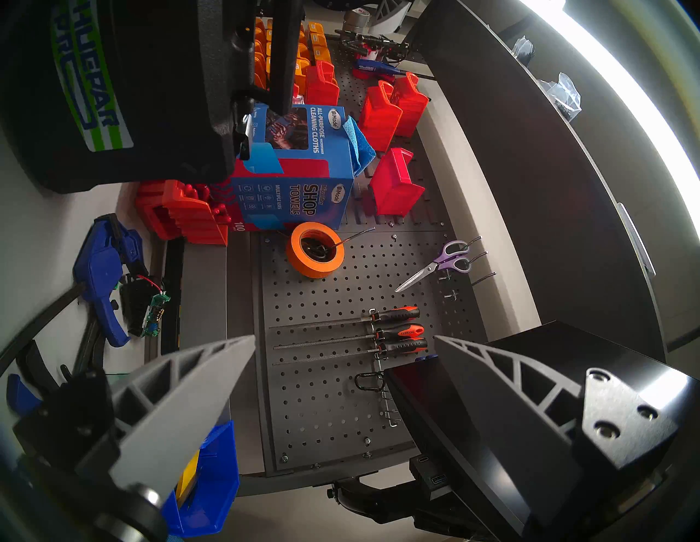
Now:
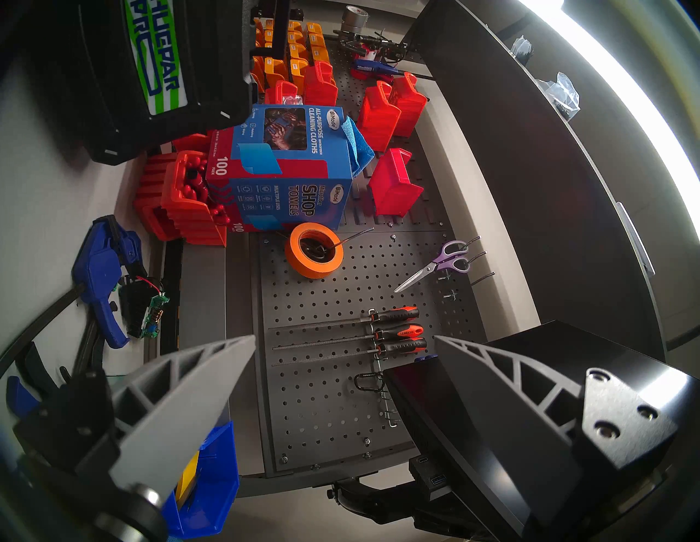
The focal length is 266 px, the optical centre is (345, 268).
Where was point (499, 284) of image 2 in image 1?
[500, 284]
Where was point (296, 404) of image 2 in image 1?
[296, 403]
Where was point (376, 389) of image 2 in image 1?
[377, 388]
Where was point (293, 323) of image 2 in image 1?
[294, 323]
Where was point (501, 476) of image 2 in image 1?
[501, 475]
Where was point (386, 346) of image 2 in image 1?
[386, 346]
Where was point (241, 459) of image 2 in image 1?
[242, 458]
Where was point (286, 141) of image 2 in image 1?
[287, 141]
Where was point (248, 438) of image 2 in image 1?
[248, 437]
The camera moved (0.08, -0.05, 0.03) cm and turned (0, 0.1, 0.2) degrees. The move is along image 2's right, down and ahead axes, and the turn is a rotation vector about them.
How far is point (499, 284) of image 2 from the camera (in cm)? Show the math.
Same point in image 1: (500, 284)
Lens distortion: small
Corrected for the turn = (500, 284) rotated by (0, -0.1, -0.2) degrees = (499, 283)
Parallax in y = 283 - 284 = -1 px, too small to triangulate
Depth by eye: about 69.7 cm
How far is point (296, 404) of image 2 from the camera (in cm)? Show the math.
Same point in image 1: (296, 403)
Lens distortion: small
Corrected for the turn = (296, 403) rotated by (0, -0.1, -0.2) degrees = (296, 403)
Parallax in y = 403 - 404 = -1 px, too small to triangulate
Depth by eye: about 46.4 cm
